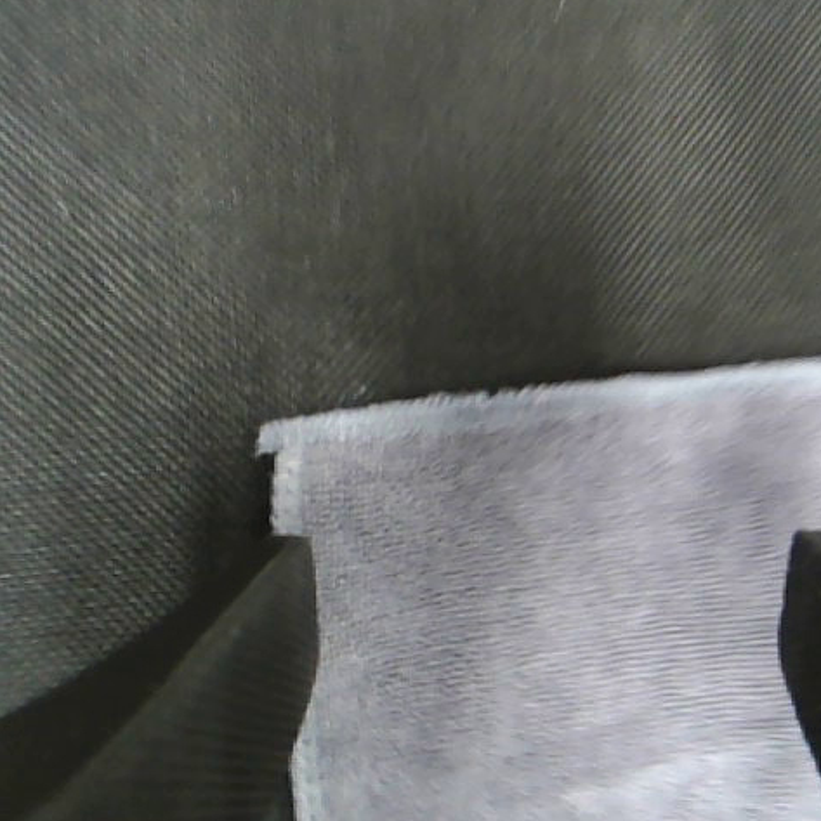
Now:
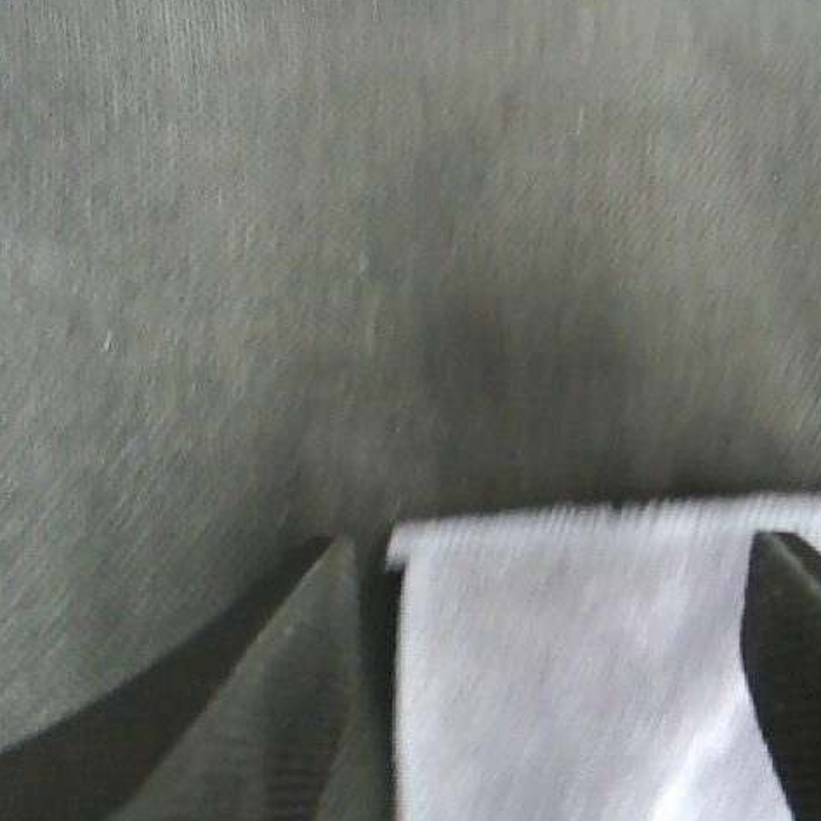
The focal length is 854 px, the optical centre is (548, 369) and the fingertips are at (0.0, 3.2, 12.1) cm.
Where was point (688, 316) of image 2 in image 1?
[663, 213]
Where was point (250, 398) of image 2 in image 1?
[212, 275]
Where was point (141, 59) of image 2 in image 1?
out of view
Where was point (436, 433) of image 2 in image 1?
[403, 319]
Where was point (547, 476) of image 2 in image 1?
[516, 364]
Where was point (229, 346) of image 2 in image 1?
[190, 222]
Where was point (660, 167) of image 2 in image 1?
[640, 56]
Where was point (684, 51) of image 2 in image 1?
out of view
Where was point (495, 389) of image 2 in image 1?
[464, 279]
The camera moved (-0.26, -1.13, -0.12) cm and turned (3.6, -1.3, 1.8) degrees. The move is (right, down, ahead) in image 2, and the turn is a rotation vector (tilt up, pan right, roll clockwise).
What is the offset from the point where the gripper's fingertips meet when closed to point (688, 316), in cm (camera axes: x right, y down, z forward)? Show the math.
Match in image 1: (663, 213)
Lens distortion: small
Without the rotation = (663, 213) rotated by (-3.6, 1.3, -1.8) degrees = (678, 264)
Shift in y = 264 - 316 = -52 px
Pixels from centre = 264 - 369 = -105 px
Depth = (focal length * move down - pixels from centre * move ahead) / shift = (854 * (-1.13) - (-105) * (-0.12)) / (-52) = (-965.02 - 12.6) / (-52) = -977.62 / (-52) = 18.8 cm
Right of the camera = (x - centre x) * depth / focal length = (688 - 548) * 18.8 / 854 = 3.1 cm
Down from the camera = (y - centre y) * depth / focal length = (316 - 369) * 18.8 / 854 = -1.2 cm
Offset = (right, down, depth) - fingertips = (3.1, -1.2, 18.8) - (0.0, 3.2, 12.1) = (3.1, -4.4, 6.7) cm
Between the fingers? no
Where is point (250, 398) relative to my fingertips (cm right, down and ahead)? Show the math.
Match in image 1: (212, 275)
Lens distortion: small
Without the rotation = (212, 275) rotated by (-3.6, 1.3, -1.8) degrees = (234, 340)
Shift in y = 340 - 398 = -58 px
Pixels from centre = 340 - 369 = -29 px
Depth = (focal length * move down - pixels from centre * move ahead) / shift = (854 * (-1.13) - (-29) * (-0.12)) / (-58) = (-965.02 - 3.48) / (-58) = -968.5 / (-58) = 16.7 cm
Right of the camera = (x - centre x) * depth / focal length = (250 - 548) * 16.7 / 854 = -5.8 cm
Down from the camera = (y - centre y) * depth / focal length = (398 - 369) * 16.7 / 854 = 0.6 cm
Offset = (right, down, depth) - fingertips = (-5.8, 0.6, 16.7) - (0.0, 3.2, 12.1) = (-5.8, -2.6, 4.6) cm
Between the fingers? no
